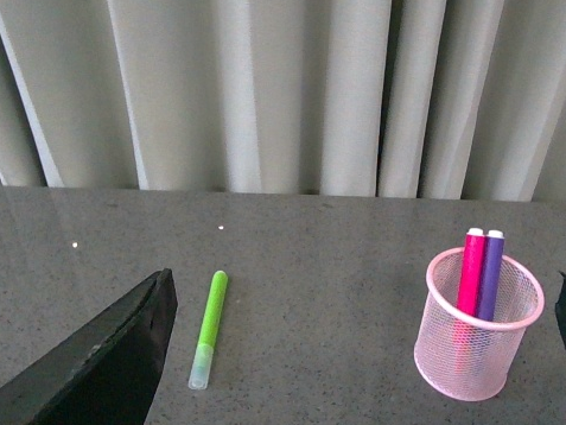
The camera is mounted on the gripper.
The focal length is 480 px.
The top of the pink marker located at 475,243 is 13.5 centimeters above the table.
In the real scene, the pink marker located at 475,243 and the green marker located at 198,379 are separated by 25.2 centimeters, point to point.
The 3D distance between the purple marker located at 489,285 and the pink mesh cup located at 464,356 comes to 6.1 centimeters.
